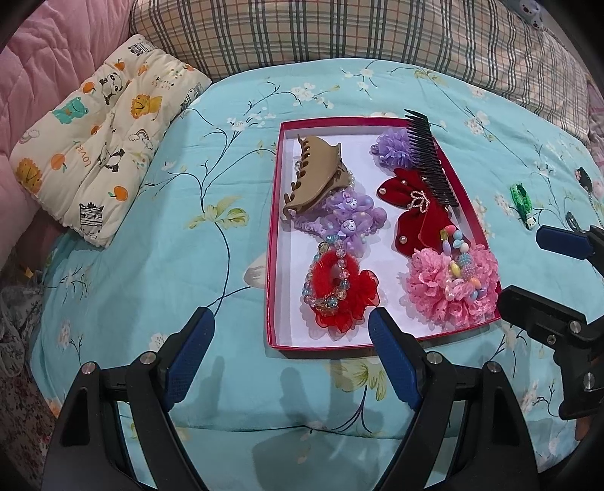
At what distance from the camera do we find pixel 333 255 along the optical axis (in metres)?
0.194

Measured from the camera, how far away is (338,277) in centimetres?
17.7

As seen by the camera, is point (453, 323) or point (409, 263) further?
point (409, 263)

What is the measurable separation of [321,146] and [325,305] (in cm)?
17.5

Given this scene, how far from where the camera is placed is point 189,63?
385 millimetres

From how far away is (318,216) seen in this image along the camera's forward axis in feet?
0.739

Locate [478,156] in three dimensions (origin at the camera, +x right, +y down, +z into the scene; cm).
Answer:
(30.6, -14.9, 26.7)

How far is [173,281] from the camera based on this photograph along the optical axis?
0.224 m

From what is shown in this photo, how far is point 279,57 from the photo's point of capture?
37.9cm

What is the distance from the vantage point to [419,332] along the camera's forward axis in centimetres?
16.9

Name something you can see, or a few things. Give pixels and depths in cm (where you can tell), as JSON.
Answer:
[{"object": "red bow", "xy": [412, 212], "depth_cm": 21.5}, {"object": "black comb", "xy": [430, 159], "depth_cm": 22.4}, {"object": "green woven bracelet", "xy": [523, 204]}, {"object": "red scrunchie", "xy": [361, 293], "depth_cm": 17.2}, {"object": "red-rimmed shallow box", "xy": [273, 242], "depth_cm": 20.7}, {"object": "cartoon-print pillow", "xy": [98, 144]}]

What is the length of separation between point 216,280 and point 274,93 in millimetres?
333

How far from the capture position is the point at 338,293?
0.165 m

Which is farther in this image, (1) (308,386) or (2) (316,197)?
(2) (316,197)

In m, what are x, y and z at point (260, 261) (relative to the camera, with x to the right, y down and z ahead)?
(-0.029, 0.014, 0.227)

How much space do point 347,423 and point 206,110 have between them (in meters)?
0.488

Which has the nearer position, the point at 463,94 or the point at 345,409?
the point at 345,409
